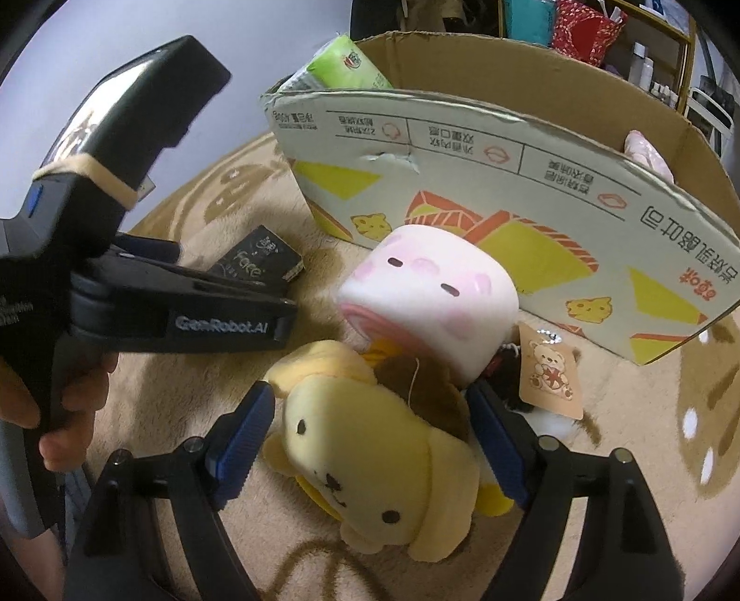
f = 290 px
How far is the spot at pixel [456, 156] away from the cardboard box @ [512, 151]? 21 millimetres
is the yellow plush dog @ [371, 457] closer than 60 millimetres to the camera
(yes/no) No
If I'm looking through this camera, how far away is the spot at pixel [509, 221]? 104 millimetres
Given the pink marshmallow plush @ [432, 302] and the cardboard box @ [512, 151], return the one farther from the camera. The pink marshmallow plush
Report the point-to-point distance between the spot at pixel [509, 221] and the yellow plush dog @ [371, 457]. 103 millimetres
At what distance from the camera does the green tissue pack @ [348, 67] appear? 103 millimetres
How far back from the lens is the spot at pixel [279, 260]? 174 millimetres
